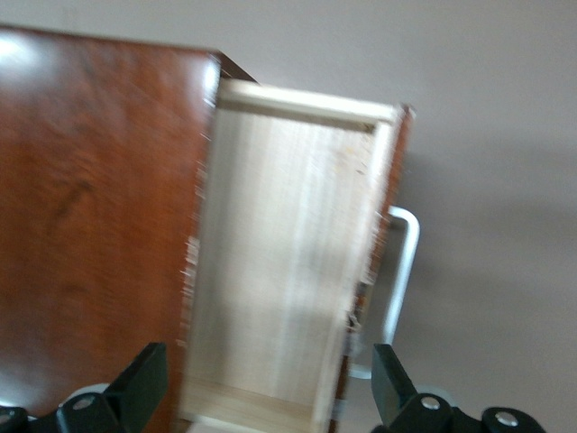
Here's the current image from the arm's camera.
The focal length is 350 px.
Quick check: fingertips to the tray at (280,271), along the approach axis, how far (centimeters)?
19.8 cm
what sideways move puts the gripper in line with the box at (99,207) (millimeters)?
148 mm to the left
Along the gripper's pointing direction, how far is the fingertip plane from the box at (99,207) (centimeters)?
12.8 cm
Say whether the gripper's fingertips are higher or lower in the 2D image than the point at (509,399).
higher
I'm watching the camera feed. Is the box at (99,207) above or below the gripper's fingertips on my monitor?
above
